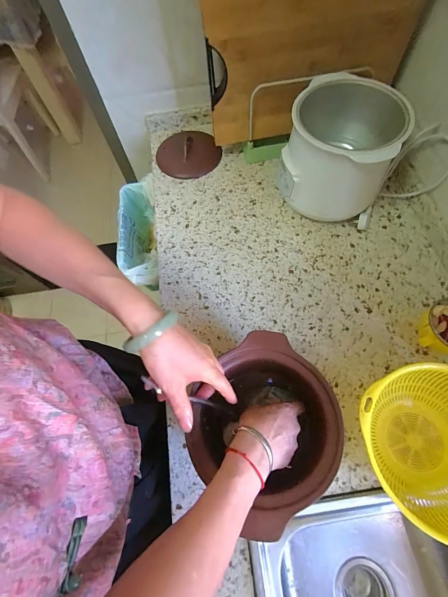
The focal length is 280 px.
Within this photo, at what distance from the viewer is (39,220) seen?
293 millimetres

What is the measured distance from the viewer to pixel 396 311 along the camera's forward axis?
0.53 metres

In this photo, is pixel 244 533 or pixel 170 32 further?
pixel 170 32

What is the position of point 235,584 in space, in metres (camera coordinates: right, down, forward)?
(0.017, 0.400, 0.386)

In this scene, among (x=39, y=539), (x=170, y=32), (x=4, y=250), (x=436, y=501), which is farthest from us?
(x=170, y=32)

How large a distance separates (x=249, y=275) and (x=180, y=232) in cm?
19.5

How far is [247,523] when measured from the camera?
30.3cm

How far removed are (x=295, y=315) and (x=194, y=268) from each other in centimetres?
23.3

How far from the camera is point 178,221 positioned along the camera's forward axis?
25.51 inches

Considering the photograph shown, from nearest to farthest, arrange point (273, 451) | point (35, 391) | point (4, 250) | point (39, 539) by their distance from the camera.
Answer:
point (39, 539), point (35, 391), point (4, 250), point (273, 451)

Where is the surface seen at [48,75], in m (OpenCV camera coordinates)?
(-1.025, -1.306, 1.615)

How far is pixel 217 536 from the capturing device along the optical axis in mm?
236

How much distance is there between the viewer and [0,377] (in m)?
0.18

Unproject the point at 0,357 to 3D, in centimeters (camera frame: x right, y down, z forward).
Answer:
(-14.5, 3.8, 17.9)

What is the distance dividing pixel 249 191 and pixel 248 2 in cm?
31.6

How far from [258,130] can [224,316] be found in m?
0.45

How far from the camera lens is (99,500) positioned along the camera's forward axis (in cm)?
23.5

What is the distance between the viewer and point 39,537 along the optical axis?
0.17m

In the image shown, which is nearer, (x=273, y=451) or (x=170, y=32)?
(x=273, y=451)

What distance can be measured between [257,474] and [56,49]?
88.51 inches

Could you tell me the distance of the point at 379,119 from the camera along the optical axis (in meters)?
0.53

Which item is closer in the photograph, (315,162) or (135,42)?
(315,162)

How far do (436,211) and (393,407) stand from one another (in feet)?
1.34
